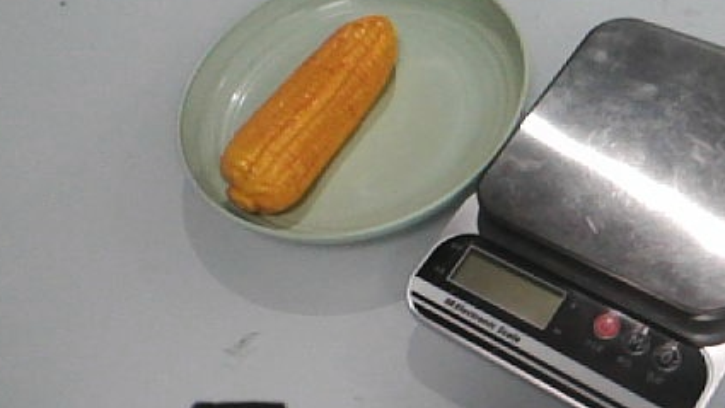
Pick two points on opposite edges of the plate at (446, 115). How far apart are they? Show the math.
Real size ≈ 19.5 cm
Edge pixels: (186, 166), (521, 44)
Size in pixels = √((521 - 186)² + (166 - 44)²) = 357 px
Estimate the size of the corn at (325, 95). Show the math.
Real size ≈ 13.3 cm
Edge pixels: (236, 203), (388, 21)
Size in pixels = √((388 - 236)² + (203 - 21)²) = 237 px
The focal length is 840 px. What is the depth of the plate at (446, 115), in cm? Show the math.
Distance from the camera = focal length · real size / size in pixels = 840 · 19.5 / 357 = 45.9 cm
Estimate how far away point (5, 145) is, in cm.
51.9
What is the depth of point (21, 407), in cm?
41.8
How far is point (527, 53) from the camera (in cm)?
45.4
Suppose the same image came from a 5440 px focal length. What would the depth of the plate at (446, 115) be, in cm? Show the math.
Distance from the camera = focal length · real size / size in pixels = 5440 · 19.5 / 357 = 297.1 cm
